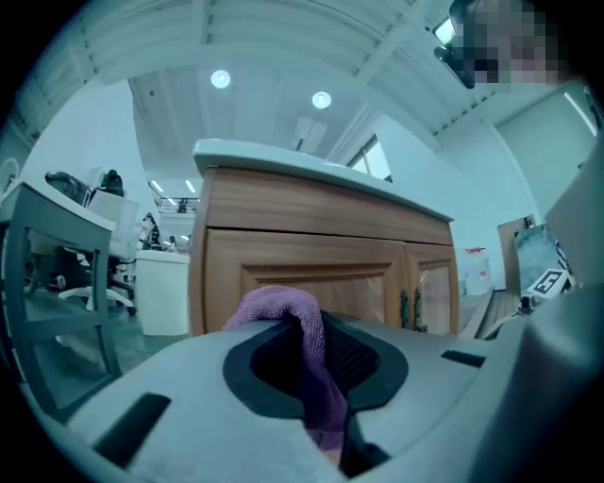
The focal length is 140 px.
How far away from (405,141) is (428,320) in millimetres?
3975

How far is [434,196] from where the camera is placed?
2.09 meters

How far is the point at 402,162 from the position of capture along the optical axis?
271.1 cm

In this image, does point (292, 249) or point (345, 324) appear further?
point (292, 249)

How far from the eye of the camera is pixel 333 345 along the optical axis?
3.05 inches

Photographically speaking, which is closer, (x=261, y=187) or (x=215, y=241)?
(x=215, y=241)

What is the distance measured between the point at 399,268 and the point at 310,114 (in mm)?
5640

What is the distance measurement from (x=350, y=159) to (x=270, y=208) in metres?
6.15

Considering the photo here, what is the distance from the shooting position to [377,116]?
126.03 inches

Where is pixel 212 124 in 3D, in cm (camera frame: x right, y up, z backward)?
(-356.5, 442.2, -392.4)

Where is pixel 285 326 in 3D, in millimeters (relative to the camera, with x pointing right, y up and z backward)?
(-13, -52, -78)

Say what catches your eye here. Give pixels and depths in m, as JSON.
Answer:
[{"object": "cloth", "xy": [313, 341], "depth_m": 0.081}]

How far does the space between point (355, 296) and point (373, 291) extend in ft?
0.10

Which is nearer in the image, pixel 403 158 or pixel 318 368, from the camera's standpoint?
pixel 318 368

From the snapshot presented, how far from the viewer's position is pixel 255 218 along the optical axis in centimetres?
14.3

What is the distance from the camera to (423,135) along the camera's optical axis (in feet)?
5.54

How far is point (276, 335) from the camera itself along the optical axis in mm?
68

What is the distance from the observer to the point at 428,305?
0.22 meters
